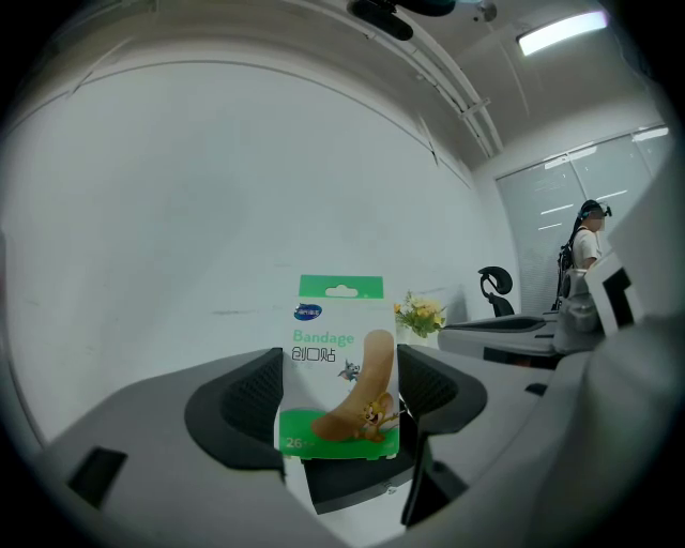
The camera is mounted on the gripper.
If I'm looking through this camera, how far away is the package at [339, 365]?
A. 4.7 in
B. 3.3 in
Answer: B. 3.3 in
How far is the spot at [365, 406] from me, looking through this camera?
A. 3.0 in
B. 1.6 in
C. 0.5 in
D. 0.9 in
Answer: A. 3.0 in
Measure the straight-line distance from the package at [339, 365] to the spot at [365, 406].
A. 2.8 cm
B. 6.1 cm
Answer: A. 2.8 cm
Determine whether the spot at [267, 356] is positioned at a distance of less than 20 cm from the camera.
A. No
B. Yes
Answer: B. Yes
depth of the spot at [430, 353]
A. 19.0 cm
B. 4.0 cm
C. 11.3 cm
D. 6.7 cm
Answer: D. 6.7 cm
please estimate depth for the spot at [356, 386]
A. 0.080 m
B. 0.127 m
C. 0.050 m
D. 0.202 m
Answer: A. 0.080 m
